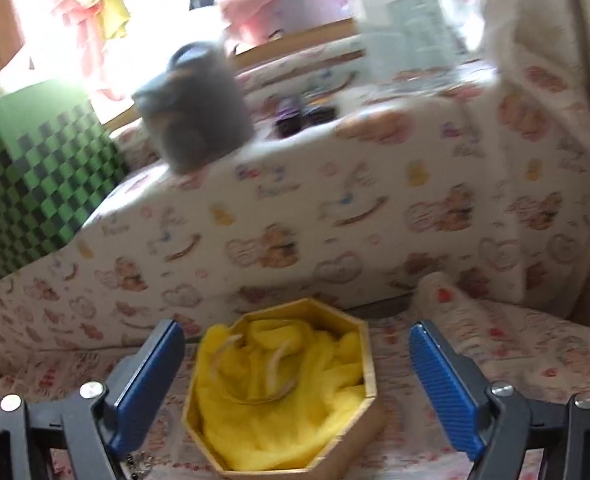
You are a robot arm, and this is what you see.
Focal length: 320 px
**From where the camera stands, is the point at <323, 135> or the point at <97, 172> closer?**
The point at <323, 135>.

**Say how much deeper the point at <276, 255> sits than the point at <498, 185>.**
~5.8 cm.

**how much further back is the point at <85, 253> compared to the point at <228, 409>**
~4.8 cm.

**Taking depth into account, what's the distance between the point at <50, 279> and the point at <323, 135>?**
~29.4 cm.

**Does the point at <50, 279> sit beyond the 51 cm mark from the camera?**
No.

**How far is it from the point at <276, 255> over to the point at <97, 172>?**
~18.8 cm.

